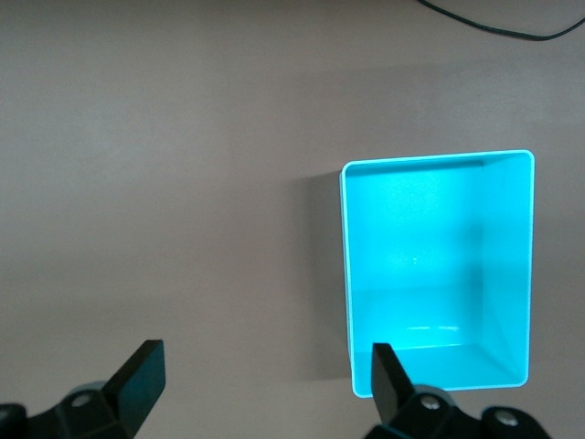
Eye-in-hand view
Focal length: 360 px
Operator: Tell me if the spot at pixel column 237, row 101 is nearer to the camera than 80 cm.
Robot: yes
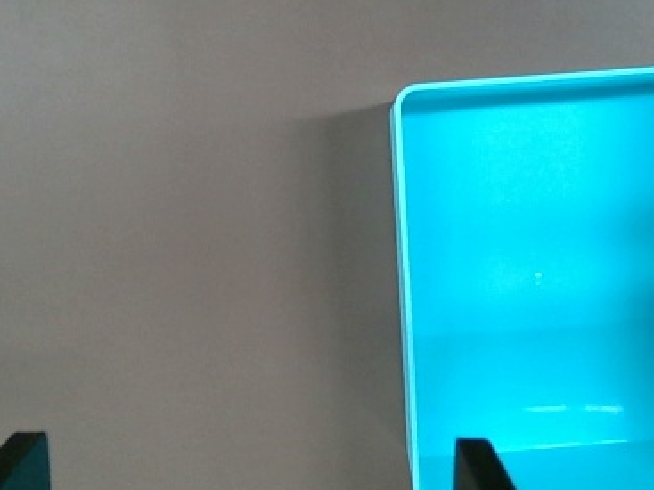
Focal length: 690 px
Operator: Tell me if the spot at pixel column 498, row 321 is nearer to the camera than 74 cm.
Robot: yes
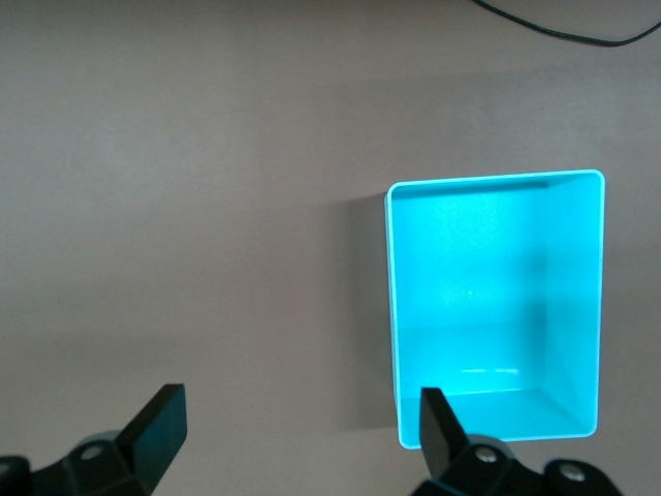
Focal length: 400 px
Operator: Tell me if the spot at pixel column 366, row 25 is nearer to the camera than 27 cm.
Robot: no
